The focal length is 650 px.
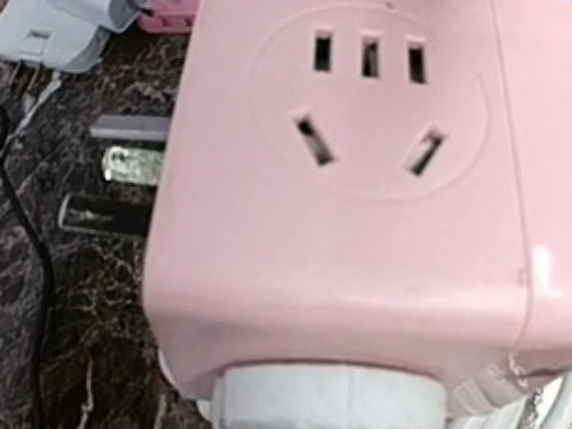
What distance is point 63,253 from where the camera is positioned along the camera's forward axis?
28.7 centimetres

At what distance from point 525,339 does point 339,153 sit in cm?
3.1

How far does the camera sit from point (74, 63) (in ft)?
1.04

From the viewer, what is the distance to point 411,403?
0.08 metres

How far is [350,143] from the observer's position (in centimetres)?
7.7

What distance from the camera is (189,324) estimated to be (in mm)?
71

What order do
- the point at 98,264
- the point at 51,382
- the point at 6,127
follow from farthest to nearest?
the point at 6,127 → the point at 98,264 → the point at 51,382

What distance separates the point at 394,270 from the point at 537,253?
0.059 ft

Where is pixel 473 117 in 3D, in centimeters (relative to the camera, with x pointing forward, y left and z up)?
(8.1, -2.4, 1.2)

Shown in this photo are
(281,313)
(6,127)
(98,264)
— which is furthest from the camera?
(6,127)

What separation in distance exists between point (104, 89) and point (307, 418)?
0.28 meters

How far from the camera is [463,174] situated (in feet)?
0.25

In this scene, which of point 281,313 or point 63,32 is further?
point 63,32

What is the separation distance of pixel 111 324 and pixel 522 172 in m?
0.23

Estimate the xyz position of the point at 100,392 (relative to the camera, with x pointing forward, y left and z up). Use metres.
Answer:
(0.260, 0.079, -0.076)

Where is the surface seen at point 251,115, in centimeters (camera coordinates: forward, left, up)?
(7.8, 0.4, 1.2)

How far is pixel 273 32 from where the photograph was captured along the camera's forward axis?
85 mm

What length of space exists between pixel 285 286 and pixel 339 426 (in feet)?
0.07

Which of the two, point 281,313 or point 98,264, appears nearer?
point 281,313

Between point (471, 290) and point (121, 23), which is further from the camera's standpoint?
point (121, 23)

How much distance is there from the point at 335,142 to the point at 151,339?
0.21 meters

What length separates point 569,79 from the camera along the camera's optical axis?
0.09 m

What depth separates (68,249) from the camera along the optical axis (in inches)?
11.30
